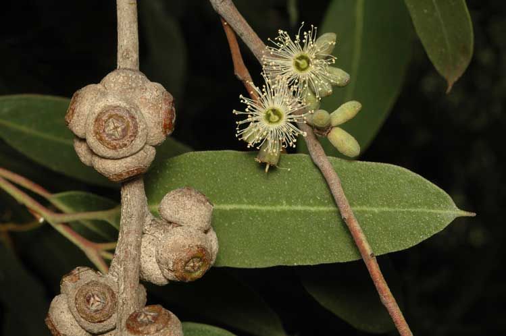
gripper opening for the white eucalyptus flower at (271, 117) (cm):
2
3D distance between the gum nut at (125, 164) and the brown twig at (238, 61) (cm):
5
